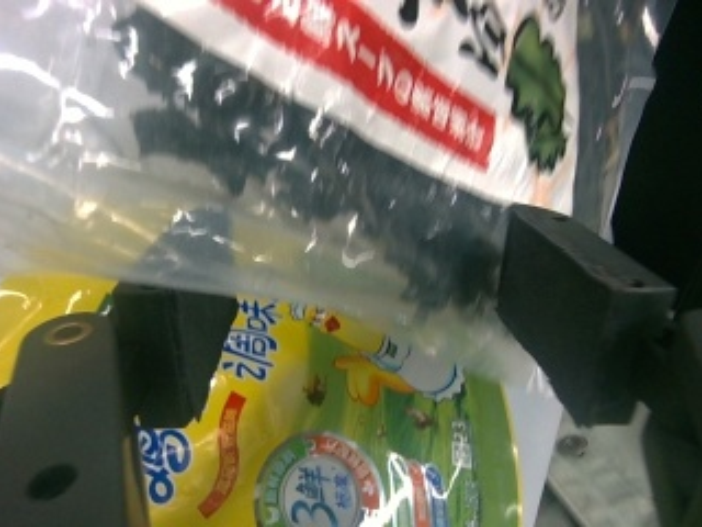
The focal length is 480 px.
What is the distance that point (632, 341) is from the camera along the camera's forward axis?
77 millimetres

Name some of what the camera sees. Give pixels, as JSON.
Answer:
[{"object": "seaweed bag", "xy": [312, 154]}]

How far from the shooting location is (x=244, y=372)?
170 millimetres

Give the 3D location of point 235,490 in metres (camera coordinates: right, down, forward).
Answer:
(-0.036, 0.071, 0.147)

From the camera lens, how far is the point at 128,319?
77 millimetres

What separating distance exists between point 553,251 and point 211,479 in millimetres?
122

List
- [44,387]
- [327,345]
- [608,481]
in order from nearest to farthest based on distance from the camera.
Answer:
[44,387] → [327,345] → [608,481]

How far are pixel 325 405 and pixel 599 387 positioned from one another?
108 millimetres

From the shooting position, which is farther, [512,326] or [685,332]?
[512,326]

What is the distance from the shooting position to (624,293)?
0.074m

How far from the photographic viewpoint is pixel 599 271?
0.079 meters

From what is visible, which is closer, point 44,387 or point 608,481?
point 44,387

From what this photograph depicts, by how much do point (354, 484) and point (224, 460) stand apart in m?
0.043

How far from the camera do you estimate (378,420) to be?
0.175 m

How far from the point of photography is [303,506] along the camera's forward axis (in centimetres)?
15.0

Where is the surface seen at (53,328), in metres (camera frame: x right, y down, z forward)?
(-0.046, 0.010, 0.072)

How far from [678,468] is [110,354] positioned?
0.082m

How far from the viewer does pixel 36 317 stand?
15.7cm
